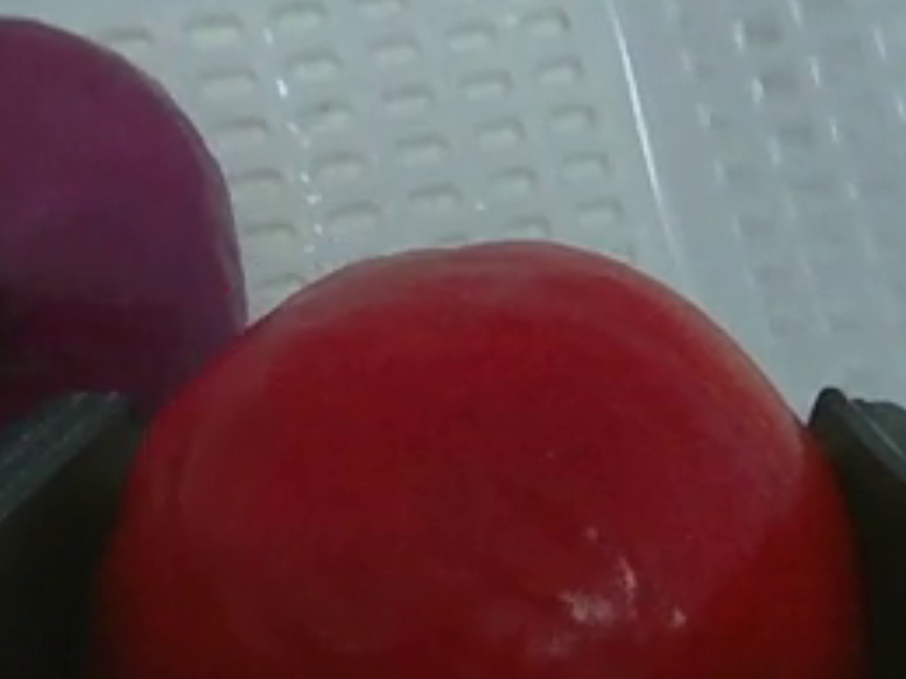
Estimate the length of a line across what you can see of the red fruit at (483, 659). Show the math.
Physical size: about 6.3 cm
Endpoints: (92, 659), (862, 659)
Size in pixels = 862 - 92 = 770 px
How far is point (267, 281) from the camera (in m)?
0.232
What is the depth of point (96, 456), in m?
0.129
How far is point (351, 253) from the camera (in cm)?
23.9
